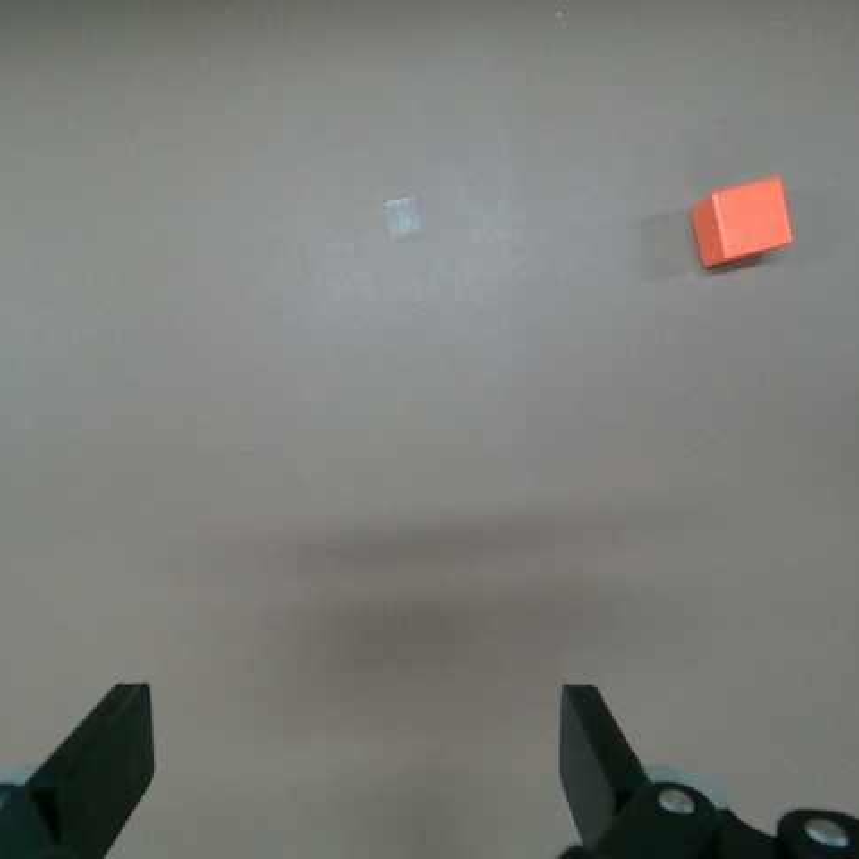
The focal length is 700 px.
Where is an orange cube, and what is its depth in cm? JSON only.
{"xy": [741, 222], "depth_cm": 50.2}
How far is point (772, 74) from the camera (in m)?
0.528
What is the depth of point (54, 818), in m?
0.112
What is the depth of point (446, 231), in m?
0.558
